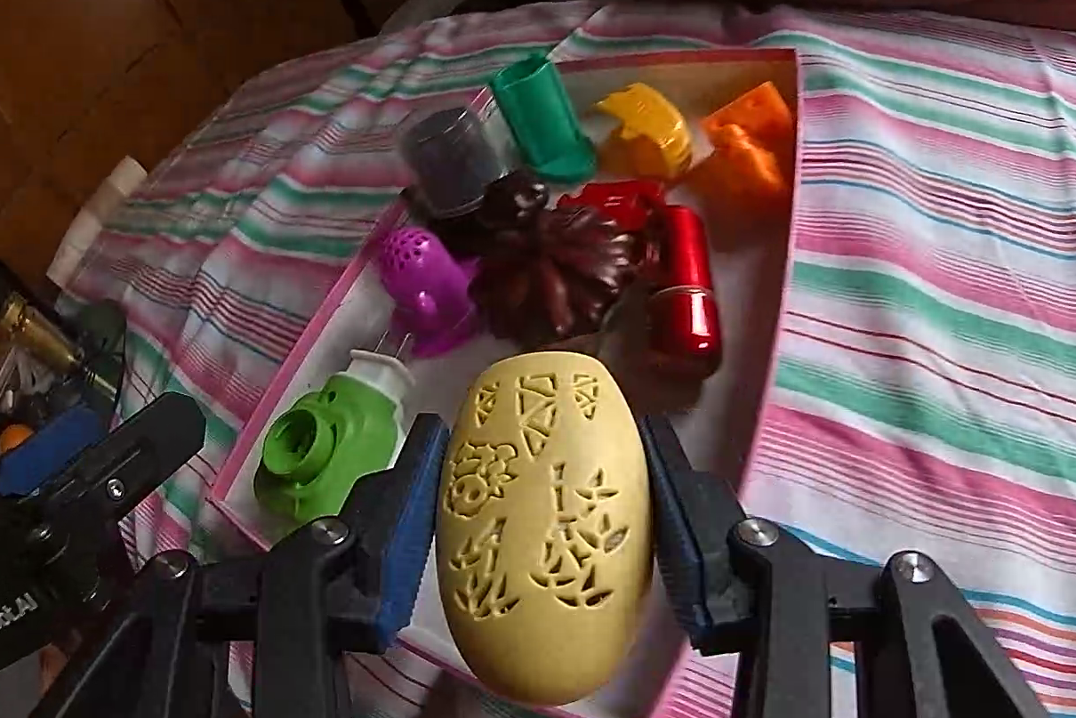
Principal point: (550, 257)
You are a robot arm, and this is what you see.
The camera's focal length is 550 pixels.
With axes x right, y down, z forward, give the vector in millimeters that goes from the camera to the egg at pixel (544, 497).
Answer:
1, 38, 91
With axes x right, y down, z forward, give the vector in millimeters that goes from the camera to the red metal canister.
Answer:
47, 11, 173
